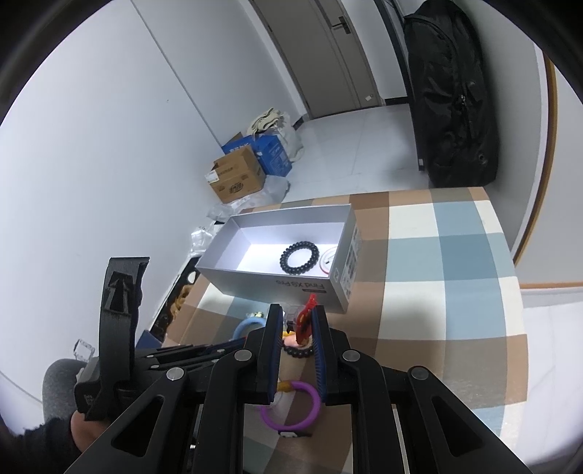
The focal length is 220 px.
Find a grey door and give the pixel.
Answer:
[328, 55]

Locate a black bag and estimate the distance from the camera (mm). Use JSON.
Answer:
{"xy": [452, 109], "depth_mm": 266}

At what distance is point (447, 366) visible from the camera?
13.7 centimetres

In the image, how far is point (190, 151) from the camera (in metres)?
1.057

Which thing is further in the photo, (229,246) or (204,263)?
(229,246)

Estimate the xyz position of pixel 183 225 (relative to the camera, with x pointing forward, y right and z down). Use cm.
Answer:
(105.5, -59.6, -14.6)

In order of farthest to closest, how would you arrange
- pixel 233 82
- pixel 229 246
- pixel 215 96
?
pixel 233 82 > pixel 215 96 > pixel 229 246

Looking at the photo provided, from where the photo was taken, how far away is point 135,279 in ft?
0.373

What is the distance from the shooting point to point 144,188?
2.765 ft

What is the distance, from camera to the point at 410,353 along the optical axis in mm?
160

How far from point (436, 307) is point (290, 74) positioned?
8.419 feet

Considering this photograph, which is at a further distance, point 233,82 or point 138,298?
point 233,82

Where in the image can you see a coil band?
(300, 257)

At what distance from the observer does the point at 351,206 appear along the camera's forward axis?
0.733 feet

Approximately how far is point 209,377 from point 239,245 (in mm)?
273

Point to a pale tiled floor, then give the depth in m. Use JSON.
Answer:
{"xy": [346, 146], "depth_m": 1.429}

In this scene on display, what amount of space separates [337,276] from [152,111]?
1.235 meters

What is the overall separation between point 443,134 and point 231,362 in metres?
0.479

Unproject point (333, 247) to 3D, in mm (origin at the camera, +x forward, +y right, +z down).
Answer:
(276, 45, -7)

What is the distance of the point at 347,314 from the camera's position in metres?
0.213

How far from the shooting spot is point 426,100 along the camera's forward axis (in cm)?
29.6
